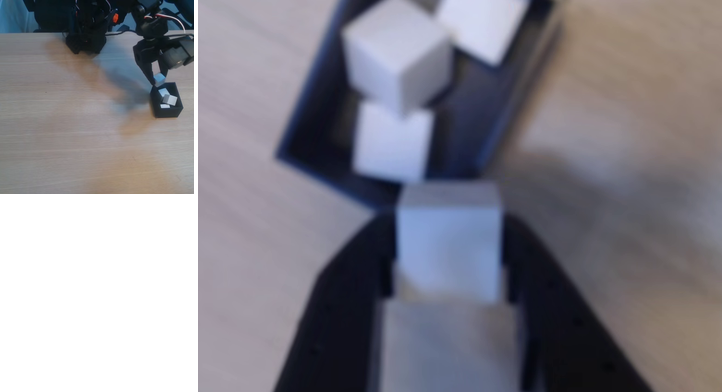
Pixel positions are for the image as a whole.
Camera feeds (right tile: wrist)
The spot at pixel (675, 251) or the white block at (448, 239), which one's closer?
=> The white block at (448, 239) is closer.
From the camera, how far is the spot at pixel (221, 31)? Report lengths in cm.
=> Roughly 13.9 cm.
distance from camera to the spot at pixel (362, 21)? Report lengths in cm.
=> Somewhere near 11.6 cm.
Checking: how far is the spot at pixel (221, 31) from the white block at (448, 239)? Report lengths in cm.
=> Close to 12.6 cm.
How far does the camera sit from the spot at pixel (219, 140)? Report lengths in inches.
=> Its depth is about 6.1 in.
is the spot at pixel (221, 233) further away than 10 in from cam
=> Nope
